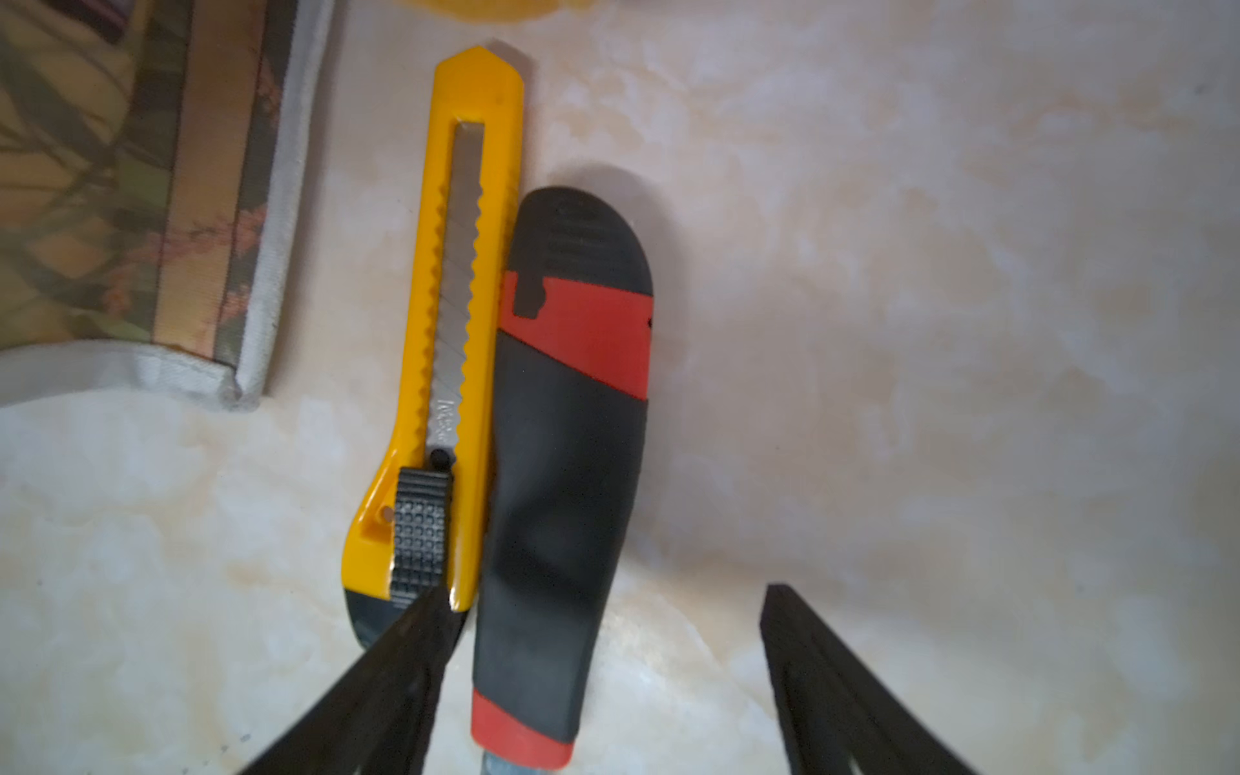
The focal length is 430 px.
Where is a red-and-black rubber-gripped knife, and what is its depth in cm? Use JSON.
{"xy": [563, 436], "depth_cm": 10.6}
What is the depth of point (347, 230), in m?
0.127
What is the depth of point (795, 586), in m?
0.116
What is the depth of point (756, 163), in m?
0.115
